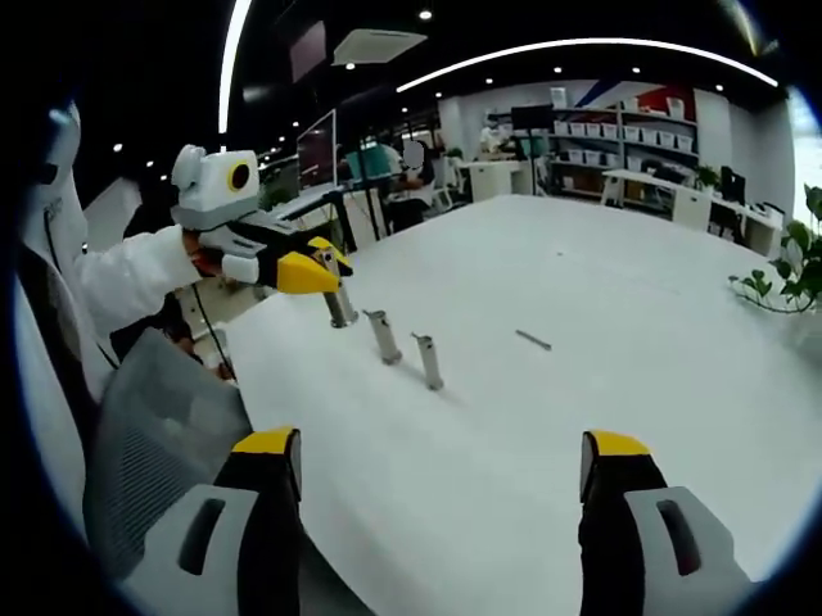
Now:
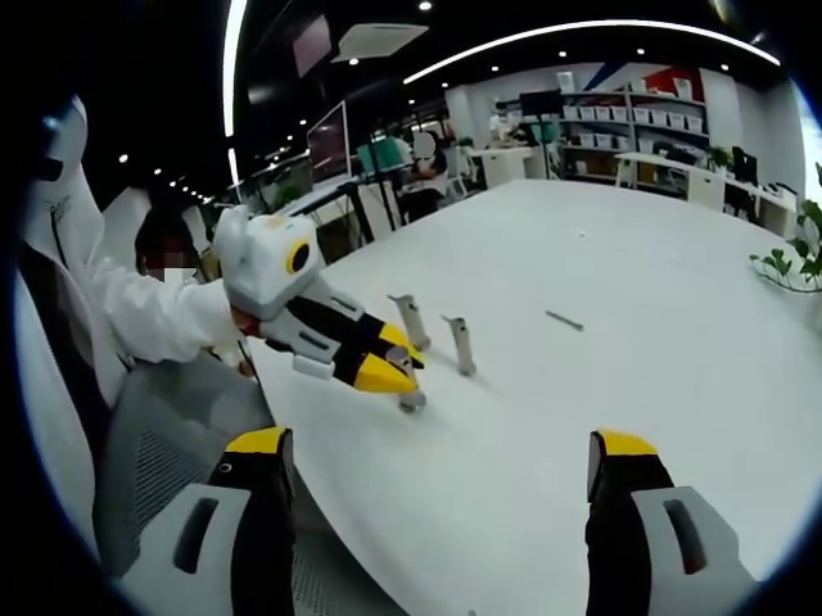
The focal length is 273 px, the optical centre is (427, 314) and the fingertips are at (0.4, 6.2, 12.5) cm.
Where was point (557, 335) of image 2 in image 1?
[526, 354]
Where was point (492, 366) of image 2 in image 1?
[460, 382]
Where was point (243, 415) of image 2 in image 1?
[220, 416]
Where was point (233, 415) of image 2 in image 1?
[210, 415]
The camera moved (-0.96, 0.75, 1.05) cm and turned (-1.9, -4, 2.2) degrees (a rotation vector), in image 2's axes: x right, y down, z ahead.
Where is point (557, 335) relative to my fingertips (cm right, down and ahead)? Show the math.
In image 1: (526, 354)
Lens distortion: small
With the camera's turn undone = (526, 354) rotated by (1.9, 4, -2.2) degrees = (549, 342)
Disparity in x = 549 - 557 = -8 px, too small to triangulate
Depth by eye: about 27.5 cm
Right of the camera: about 14.2 cm
Down from the camera: about 2.3 cm
From the fingertips = (right, down, depth) - fingertips = (14.2, 2.3, 27.5) - (0.4, 6.2, 12.5) = (13.8, -3.9, 15.0) cm
Is that point where the fingertips would close? no
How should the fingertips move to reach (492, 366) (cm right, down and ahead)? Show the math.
In image 1: (460, 382)
Lens distortion: too large to triangulate
Depth by eye: about 26.6 cm
Right of the camera: about 6.5 cm
Down from the camera: about 5.3 cm
From the fingertips = (right, down, depth) - fingertips = (6.5, 5.3, 26.6) - (0.4, 6.2, 12.5) = (6.1, -0.9, 14.1) cm
Is that point where the fingertips would close? no
